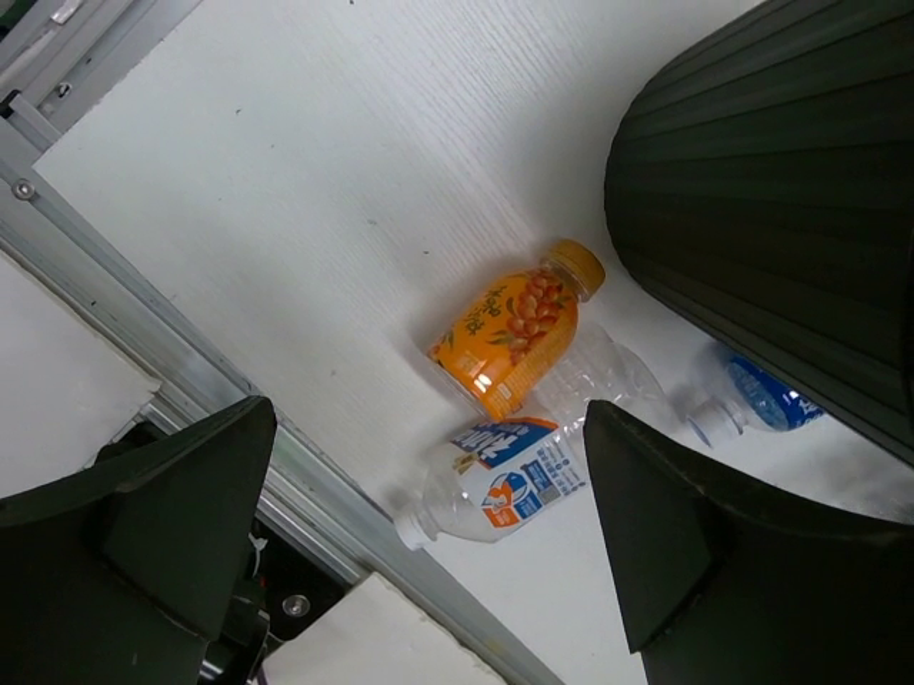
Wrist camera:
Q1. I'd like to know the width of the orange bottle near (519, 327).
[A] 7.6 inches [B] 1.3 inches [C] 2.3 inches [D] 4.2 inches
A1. [C] 2.3 inches

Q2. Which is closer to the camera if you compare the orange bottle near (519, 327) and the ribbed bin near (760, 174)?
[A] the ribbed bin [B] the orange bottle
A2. [A] the ribbed bin

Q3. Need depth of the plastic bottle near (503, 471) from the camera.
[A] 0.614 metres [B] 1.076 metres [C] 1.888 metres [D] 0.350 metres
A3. [D] 0.350 metres

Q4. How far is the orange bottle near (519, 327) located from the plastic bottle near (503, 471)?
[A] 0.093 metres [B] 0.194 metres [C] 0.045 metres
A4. [A] 0.093 metres

